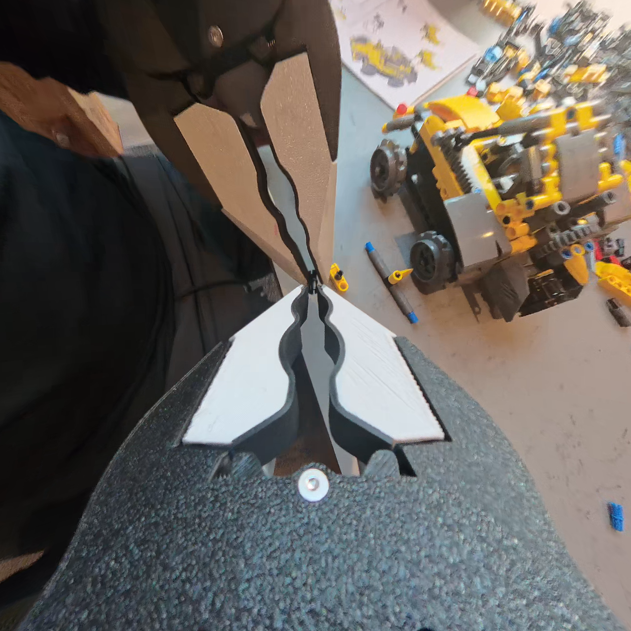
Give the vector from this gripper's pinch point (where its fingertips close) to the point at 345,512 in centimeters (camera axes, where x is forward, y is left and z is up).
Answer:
(-10.5, -0.6, -5.0)

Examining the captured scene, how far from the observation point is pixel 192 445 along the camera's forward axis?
0.063 m

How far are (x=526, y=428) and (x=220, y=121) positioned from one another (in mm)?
268

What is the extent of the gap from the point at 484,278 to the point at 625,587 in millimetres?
219

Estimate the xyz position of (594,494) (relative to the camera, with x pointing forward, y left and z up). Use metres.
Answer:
(0.184, -0.194, -0.125)

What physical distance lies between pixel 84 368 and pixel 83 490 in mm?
172

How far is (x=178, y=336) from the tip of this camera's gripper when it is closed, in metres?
0.186

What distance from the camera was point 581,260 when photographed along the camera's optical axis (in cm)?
15.3

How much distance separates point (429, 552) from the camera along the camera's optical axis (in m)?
0.043

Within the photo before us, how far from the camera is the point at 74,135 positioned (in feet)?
2.618

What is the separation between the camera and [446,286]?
0.694 feet

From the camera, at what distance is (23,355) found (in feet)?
0.539

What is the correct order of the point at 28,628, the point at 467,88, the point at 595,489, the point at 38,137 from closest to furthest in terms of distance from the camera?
the point at 28,628 < the point at 595,489 < the point at 38,137 < the point at 467,88

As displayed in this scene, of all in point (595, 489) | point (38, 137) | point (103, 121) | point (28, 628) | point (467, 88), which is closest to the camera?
point (28, 628)

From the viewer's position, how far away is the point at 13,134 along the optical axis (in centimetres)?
18.4

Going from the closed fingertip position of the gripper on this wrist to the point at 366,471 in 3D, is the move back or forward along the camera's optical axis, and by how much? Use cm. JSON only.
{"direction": "back", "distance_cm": 9.4}

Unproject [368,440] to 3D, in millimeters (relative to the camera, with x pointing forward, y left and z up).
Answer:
(67, -13, -32)

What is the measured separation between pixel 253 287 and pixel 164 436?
31.5cm

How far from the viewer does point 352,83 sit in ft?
0.820

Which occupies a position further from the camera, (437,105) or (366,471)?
(437,105)

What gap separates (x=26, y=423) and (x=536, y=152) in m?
0.348

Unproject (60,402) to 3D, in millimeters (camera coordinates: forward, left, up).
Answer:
(189, 182, -62)

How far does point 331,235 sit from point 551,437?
21.4 centimetres

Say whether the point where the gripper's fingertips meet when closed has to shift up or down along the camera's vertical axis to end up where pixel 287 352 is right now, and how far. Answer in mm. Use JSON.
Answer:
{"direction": "down", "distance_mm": 27}

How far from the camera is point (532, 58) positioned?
0.276 metres

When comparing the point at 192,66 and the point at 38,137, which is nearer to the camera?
the point at 192,66

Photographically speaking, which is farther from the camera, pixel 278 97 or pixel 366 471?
pixel 278 97
